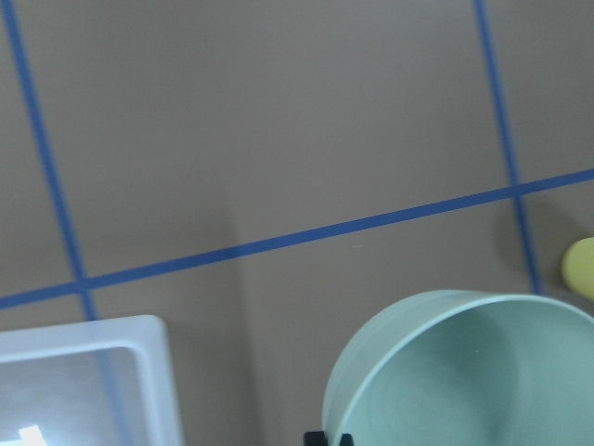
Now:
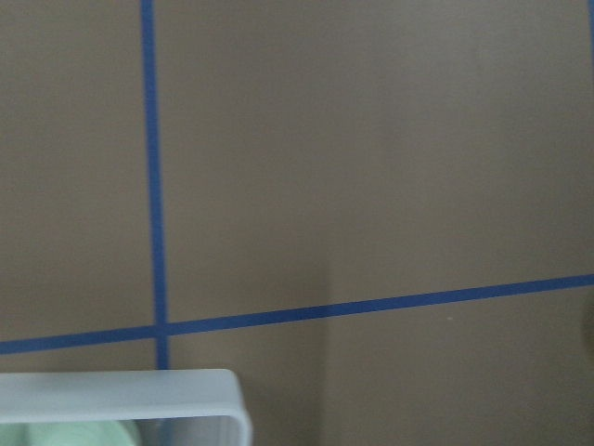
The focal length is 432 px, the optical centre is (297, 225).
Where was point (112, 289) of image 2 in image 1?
out of view
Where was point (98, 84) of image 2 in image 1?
out of view
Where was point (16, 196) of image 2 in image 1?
out of view
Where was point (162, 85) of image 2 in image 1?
out of view
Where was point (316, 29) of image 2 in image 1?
out of view
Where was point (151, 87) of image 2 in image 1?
out of view
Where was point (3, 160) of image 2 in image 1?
out of view
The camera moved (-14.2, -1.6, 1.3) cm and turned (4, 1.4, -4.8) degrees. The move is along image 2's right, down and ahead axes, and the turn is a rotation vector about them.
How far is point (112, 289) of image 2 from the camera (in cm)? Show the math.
Match in image 1: out of view, so can't triangulate
Depth ≈ 33.0 cm
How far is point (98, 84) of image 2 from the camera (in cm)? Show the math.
Match in image 1: out of view, so can't triangulate
Depth ≈ 33.1 cm
